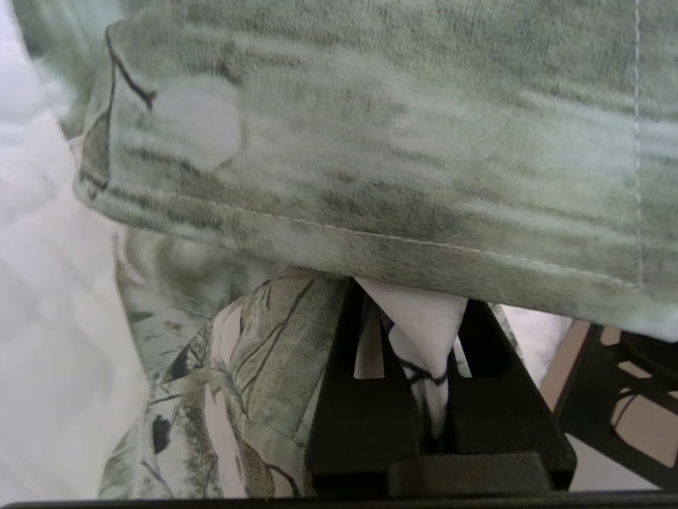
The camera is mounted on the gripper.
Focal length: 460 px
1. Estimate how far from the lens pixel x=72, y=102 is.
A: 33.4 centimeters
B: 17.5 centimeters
A
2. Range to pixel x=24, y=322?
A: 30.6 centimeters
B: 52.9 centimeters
A
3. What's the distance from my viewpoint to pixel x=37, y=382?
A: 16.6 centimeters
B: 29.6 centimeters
B
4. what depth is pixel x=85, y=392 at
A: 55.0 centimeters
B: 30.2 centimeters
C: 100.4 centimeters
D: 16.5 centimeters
B
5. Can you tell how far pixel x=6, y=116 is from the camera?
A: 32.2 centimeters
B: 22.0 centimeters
A
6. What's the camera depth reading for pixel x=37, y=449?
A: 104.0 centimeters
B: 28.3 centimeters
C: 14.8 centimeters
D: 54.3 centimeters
B
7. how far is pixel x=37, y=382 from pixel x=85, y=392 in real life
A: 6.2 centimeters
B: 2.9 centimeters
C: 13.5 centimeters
B
